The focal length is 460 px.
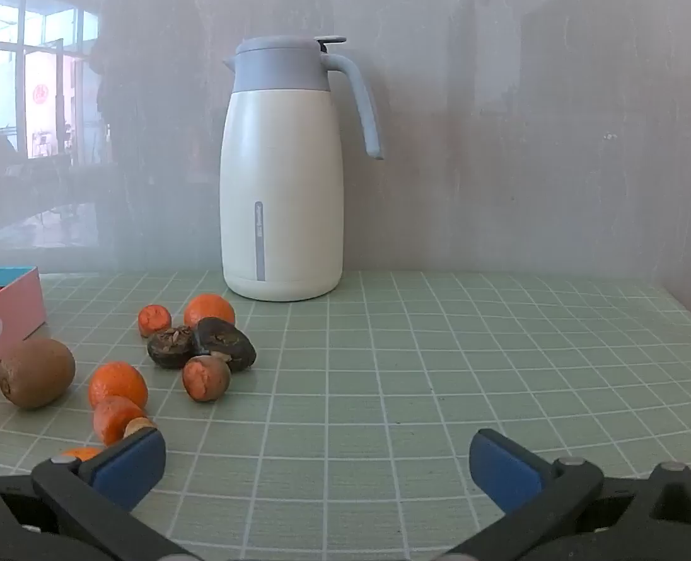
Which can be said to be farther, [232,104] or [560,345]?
[232,104]

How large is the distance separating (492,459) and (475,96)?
20.17 inches

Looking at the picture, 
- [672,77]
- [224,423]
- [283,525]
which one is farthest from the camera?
[672,77]

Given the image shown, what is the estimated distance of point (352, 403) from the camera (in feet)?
0.99

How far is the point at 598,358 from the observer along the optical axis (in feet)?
1.20

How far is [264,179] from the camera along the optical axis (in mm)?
429

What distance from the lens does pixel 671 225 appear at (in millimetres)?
567

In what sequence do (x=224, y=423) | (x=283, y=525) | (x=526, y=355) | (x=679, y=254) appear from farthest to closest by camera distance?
1. (x=679, y=254)
2. (x=526, y=355)
3. (x=224, y=423)
4. (x=283, y=525)

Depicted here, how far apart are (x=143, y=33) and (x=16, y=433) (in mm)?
492

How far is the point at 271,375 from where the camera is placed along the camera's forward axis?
0.33 meters

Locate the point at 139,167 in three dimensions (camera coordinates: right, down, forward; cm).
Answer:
(-26.1, -14.9, 55.0)

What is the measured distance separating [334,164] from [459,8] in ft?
0.88

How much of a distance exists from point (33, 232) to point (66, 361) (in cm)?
40.9

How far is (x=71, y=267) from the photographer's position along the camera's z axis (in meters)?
0.59

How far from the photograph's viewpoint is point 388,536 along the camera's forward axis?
0.19m

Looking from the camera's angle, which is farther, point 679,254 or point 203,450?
point 679,254

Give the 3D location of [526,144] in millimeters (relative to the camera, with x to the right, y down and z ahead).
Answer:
(227, -173, 543)

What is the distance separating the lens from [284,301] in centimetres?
46.5

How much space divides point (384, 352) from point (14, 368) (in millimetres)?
279

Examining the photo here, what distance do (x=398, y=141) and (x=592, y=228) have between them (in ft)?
0.94

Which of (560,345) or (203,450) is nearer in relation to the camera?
(203,450)

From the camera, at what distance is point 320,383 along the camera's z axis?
0.33 metres

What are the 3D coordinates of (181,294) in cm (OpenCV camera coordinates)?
(-17.6, 1.4, 48.3)
